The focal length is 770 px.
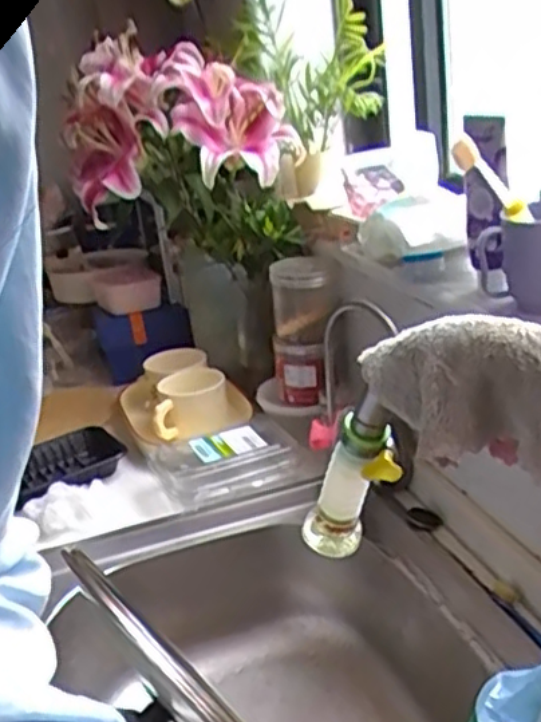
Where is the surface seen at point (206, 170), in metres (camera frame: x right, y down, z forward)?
(-0.079, -0.237, 0.974)

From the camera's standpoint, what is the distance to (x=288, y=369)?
3.326ft

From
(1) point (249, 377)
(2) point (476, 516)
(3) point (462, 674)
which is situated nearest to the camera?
(3) point (462, 674)

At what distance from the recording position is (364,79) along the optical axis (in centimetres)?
103.6

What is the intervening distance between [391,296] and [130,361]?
617mm

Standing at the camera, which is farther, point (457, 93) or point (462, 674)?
point (457, 93)

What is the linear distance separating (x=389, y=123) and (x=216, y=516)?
66.1 cm

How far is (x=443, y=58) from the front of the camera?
924mm

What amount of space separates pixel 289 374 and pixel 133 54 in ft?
1.625

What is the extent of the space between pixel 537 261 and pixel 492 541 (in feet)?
0.894

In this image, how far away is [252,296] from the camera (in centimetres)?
112.3

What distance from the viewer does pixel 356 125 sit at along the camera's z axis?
119.4cm

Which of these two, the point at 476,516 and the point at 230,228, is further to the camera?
the point at 230,228

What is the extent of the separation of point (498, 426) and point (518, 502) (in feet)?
1.070

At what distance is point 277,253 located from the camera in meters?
1.069

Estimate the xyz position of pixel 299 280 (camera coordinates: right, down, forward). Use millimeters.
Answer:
(37, -102, 987)

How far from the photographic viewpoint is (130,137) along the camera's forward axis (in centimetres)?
107.2

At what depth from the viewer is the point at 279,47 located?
45.06 inches

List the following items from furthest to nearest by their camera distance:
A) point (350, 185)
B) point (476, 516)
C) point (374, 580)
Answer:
point (350, 185) → point (374, 580) → point (476, 516)

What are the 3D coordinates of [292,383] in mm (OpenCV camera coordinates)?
(29, 30, 1013)

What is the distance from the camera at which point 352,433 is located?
0.479 metres

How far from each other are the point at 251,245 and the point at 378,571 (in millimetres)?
491

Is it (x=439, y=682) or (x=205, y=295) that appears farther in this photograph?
(x=205, y=295)
